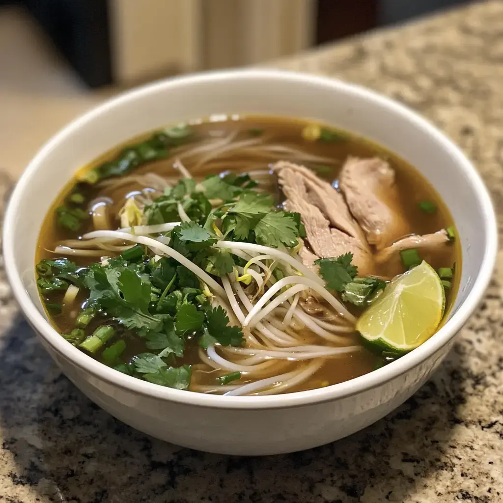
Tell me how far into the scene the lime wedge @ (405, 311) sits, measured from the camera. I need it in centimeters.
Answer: about 36.2 centimeters
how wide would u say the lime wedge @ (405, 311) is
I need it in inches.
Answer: about 1.0 inches
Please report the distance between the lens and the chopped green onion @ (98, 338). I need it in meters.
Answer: about 0.358 meters
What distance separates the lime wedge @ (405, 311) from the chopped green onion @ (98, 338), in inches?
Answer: about 4.9 inches
